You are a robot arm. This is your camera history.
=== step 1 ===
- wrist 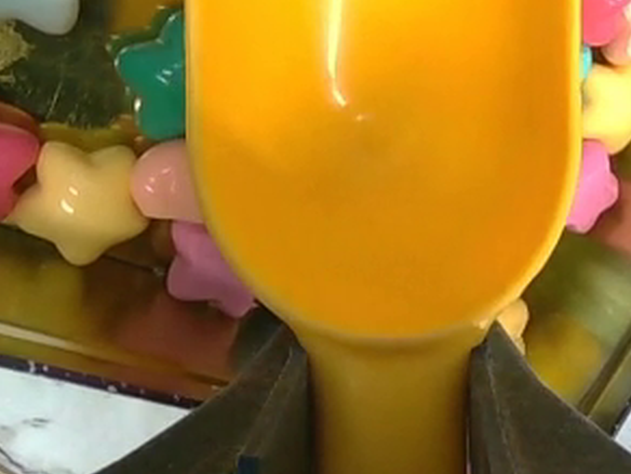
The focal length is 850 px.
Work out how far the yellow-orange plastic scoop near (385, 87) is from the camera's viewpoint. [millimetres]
145 mm, roughly.
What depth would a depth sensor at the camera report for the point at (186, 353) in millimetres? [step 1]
161 mm.
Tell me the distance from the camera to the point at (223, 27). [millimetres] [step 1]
About 133 mm from the camera.
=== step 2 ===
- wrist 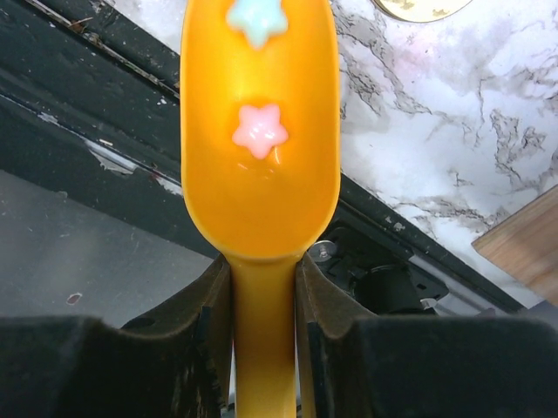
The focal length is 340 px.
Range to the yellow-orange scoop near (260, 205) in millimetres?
Maybe 116 mm.
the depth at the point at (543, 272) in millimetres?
About 401 mm from the camera.
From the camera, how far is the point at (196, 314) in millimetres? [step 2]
Roughly 79 mm from the viewpoint.
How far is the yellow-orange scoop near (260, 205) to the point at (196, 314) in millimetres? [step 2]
Best guess: 47 mm.
